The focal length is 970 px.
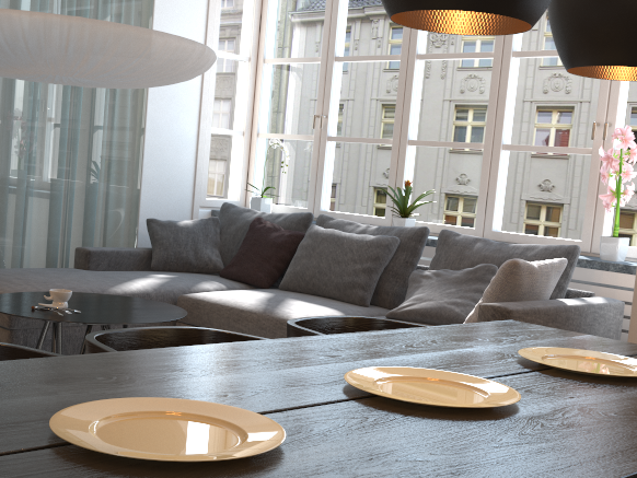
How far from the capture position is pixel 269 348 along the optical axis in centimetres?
229

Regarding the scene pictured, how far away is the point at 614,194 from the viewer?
5049 millimetres

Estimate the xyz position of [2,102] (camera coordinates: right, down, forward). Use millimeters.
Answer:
(-1838, -794, 5639)

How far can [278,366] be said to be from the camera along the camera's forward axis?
208 centimetres

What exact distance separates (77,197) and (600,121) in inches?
124

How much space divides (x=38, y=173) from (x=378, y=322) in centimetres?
345

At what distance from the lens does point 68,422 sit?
1.44 m

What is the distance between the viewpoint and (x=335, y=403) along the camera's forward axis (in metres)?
1.81

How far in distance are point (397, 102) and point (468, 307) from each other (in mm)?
1949

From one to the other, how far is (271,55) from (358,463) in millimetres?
43371

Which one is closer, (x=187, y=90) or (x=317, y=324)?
(x=317, y=324)

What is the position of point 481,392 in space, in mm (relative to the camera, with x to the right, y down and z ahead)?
(335, 316, 1988)

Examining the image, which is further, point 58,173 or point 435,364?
point 58,173

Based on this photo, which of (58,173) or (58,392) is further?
(58,173)

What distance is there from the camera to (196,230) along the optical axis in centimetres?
614

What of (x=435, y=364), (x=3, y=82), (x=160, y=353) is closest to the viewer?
(x=160, y=353)

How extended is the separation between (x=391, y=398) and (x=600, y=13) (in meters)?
1.04

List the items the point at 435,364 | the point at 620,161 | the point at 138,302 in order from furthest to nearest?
the point at 620,161 > the point at 138,302 > the point at 435,364

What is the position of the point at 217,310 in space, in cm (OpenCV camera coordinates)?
(-53, 37, 500)

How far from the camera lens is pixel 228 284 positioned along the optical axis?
5645 millimetres

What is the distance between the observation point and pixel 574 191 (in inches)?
2423

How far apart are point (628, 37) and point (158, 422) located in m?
1.42

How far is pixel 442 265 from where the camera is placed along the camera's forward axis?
5.07 m
